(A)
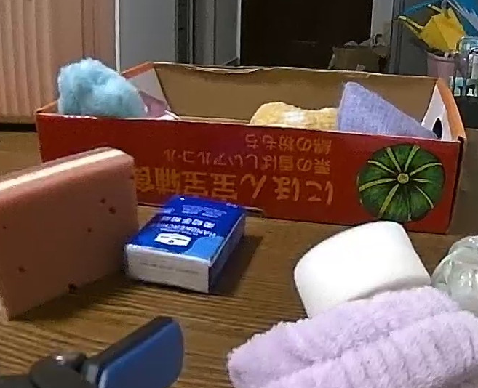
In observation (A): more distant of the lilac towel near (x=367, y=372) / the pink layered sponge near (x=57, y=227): The pink layered sponge.
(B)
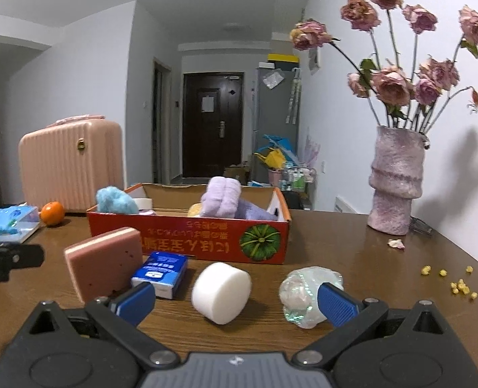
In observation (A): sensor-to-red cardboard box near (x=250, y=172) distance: 377 mm.
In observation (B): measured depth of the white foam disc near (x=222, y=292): 220 mm.
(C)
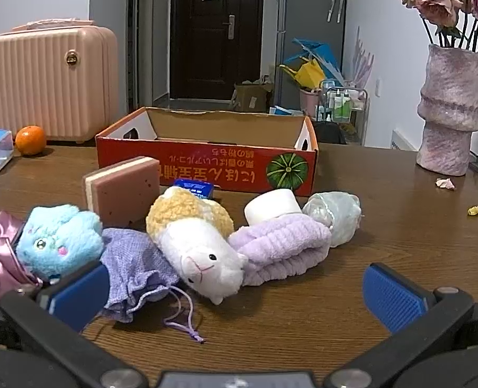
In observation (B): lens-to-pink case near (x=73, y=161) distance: 500 mm.
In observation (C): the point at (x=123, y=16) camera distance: 3276 mm.
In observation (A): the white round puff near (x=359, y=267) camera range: 226 mm.
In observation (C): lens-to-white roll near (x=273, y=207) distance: 411 mm.
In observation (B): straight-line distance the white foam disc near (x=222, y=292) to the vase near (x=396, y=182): 440 mm.
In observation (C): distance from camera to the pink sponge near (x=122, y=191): 438 mm.
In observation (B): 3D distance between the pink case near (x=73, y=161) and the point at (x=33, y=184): 172 mm.
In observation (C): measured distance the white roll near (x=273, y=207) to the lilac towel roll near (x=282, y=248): 65 mm.
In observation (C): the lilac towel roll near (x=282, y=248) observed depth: 358 mm.
